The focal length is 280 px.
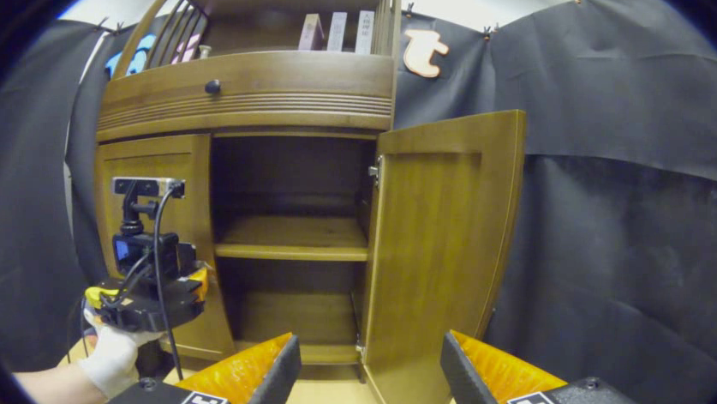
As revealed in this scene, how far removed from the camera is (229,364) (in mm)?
95

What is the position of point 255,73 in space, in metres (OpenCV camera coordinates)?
(-0.159, -0.231, 0.361)

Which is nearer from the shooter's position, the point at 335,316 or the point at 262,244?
the point at 262,244

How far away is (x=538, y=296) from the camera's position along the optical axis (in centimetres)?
67.0

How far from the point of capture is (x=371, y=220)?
420 millimetres

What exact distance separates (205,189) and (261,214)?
362 mm

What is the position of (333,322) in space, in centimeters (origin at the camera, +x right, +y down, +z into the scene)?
(-6.7, 34.9, 64.1)

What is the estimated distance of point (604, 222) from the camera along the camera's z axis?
48.9 centimetres

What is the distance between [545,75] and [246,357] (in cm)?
103.9

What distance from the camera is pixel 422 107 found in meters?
0.888

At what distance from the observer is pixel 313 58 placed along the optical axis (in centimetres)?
36.7

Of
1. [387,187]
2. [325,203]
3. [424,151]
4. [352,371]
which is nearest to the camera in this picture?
[424,151]

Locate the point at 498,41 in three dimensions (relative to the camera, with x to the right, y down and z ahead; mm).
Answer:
(575, -802, 861)

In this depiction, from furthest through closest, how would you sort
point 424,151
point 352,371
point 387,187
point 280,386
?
point 352,371 > point 387,187 > point 424,151 > point 280,386

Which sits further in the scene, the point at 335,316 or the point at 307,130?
the point at 335,316

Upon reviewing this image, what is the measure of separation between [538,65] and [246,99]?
0.915m

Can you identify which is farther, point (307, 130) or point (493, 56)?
point (493, 56)

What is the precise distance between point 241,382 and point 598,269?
2.578ft

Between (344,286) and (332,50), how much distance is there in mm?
760

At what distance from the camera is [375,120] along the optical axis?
387 mm

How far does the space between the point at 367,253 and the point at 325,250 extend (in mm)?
73

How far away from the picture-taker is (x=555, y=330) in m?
0.563

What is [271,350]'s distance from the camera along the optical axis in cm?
11.7
